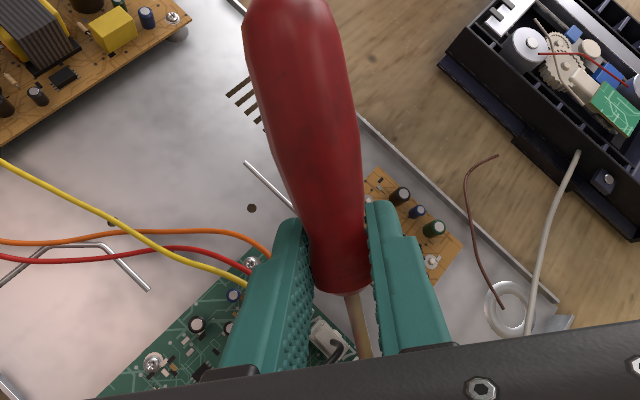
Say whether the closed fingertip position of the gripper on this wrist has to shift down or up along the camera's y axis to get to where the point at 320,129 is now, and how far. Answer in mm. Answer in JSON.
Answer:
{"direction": "up", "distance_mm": 33}

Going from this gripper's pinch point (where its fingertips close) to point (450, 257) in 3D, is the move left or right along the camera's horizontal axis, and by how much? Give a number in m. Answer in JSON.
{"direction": "right", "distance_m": 0.060}

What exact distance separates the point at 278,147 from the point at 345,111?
23 mm

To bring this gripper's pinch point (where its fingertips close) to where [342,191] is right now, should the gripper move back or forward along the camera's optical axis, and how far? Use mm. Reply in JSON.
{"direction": "back", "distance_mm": 29}

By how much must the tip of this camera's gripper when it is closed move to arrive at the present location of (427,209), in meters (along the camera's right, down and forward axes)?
(0.053, -0.007, 0.069)

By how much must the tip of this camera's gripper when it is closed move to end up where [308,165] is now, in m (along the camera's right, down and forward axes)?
(-0.011, -0.023, -0.033)

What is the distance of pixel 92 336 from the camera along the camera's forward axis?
0.168m

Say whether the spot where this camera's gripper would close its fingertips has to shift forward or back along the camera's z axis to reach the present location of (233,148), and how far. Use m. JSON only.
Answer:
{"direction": "forward", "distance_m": 0.054}

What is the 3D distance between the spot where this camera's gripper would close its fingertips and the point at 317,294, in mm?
55

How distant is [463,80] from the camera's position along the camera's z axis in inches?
9.84

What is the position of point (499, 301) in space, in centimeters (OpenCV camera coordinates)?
(9.7, 5.5, 21.3)

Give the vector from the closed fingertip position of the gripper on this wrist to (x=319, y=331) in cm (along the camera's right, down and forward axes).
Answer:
(-0.8, 4.4, 1.6)

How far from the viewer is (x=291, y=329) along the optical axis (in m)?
0.101

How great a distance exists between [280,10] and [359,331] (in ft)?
0.371

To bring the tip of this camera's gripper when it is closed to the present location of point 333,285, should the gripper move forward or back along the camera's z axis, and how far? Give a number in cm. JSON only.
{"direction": "back", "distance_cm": 1.8}

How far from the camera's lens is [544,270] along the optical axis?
231 millimetres

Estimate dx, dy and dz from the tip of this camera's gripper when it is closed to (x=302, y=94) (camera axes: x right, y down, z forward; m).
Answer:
(-0.013, -0.042, -0.041)

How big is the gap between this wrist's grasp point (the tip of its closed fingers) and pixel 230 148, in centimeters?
8.6

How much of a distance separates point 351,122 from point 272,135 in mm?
24

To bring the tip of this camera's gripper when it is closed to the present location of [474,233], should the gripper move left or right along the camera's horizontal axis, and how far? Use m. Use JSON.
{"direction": "right", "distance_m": 0.077}
